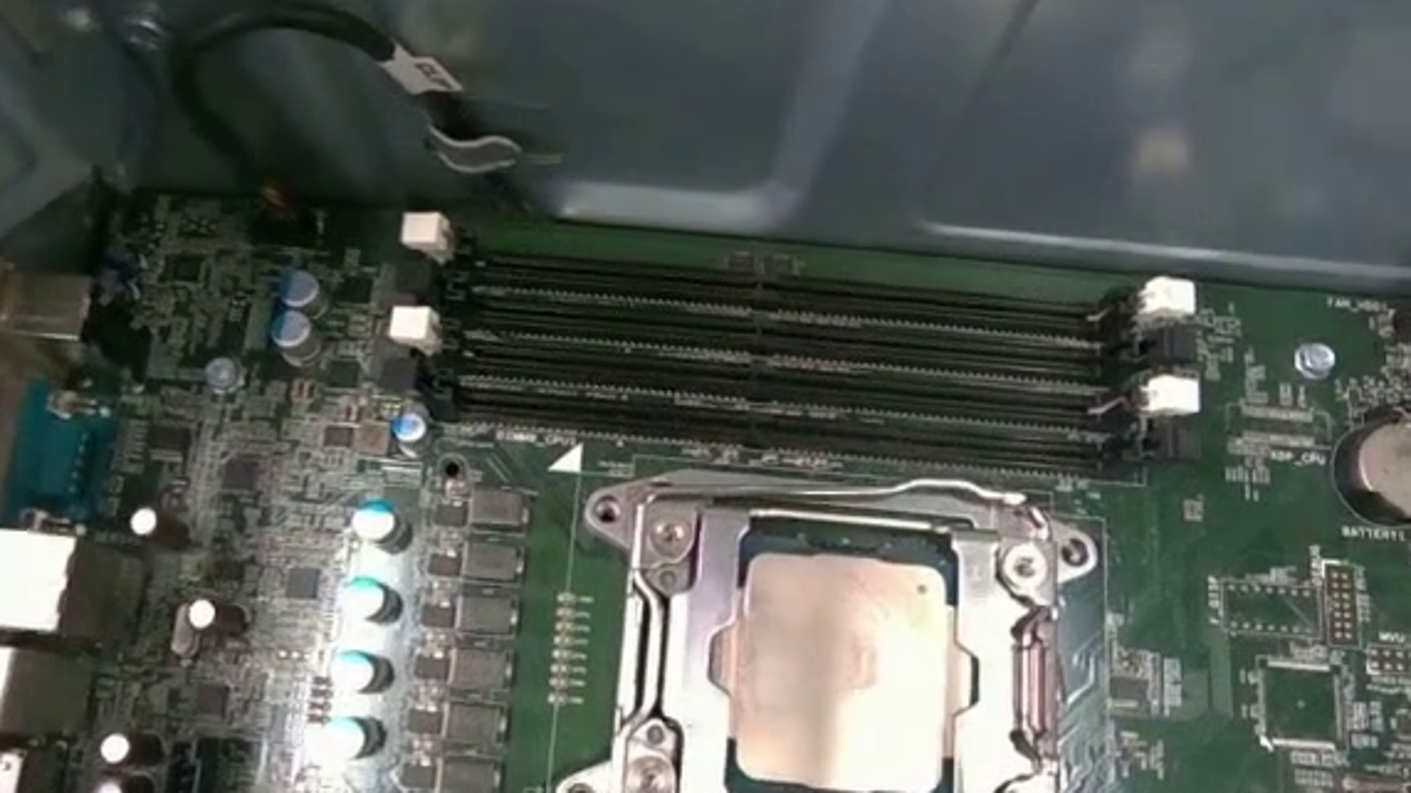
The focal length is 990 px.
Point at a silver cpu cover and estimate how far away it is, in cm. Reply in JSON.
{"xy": [871, 670], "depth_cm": 18.3}
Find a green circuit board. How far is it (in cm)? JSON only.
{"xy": [1239, 650], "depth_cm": 19.3}
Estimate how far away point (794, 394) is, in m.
0.201
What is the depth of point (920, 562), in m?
0.191
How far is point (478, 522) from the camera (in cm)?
18.9
